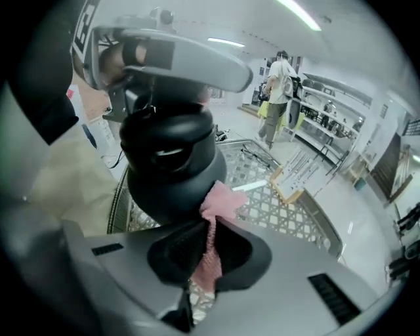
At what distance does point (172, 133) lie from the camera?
8.4cm

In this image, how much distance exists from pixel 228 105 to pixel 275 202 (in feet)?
17.16

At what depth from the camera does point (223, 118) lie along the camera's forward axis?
2942mm

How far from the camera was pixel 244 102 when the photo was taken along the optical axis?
4.33m

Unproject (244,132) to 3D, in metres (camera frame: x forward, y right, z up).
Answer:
(2.206, 0.768, 0.857)

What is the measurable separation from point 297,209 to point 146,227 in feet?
1.40

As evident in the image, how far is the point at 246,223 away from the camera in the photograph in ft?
0.30

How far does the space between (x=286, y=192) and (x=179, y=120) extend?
0.32 metres

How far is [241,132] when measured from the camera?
2.19m

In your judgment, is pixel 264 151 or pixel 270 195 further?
pixel 264 151

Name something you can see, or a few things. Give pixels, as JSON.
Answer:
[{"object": "pink cloth", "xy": [219, 203]}, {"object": "black kettle", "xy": [171, 164]}]

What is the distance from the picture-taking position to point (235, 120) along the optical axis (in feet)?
9.15

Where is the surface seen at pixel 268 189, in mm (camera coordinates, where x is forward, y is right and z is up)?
(295, 181, -69)

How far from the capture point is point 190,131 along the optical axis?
0.280 ft

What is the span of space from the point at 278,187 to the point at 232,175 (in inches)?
6.17

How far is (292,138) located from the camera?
6.563ft

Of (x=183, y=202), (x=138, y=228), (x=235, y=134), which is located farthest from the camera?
(x=235, y=134)

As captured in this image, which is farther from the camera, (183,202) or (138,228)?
(138,228)
